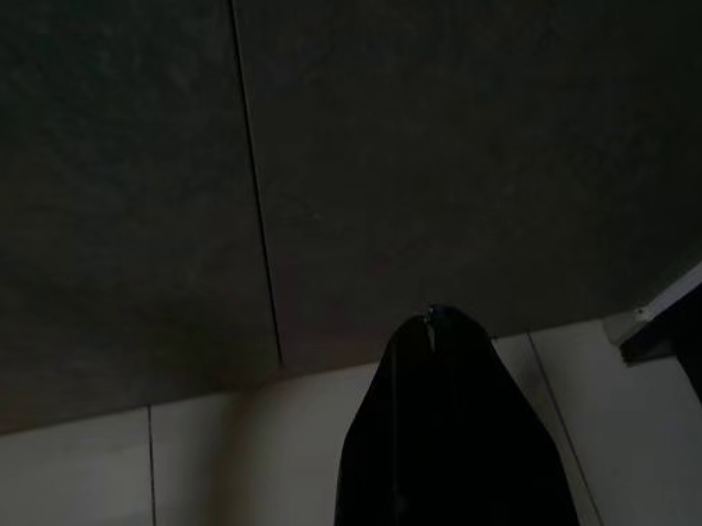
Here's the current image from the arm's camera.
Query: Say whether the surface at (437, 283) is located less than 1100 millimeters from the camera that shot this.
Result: Yes.
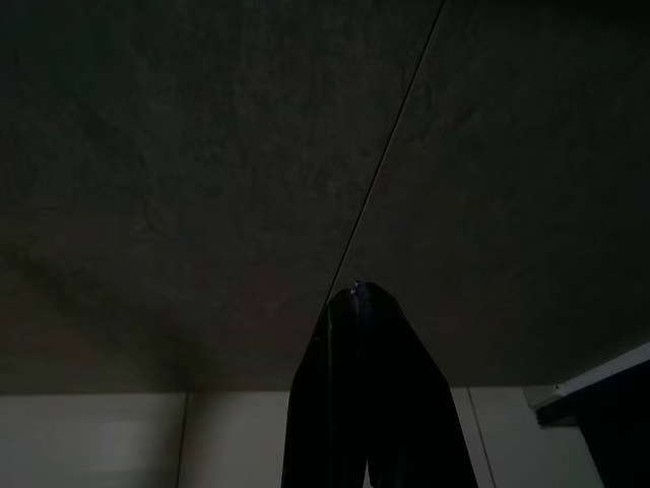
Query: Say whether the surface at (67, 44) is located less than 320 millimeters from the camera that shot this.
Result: Yes.
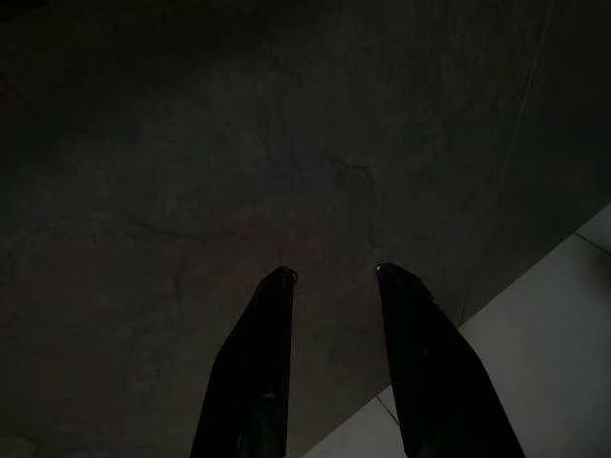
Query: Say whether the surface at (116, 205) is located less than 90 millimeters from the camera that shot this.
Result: No.
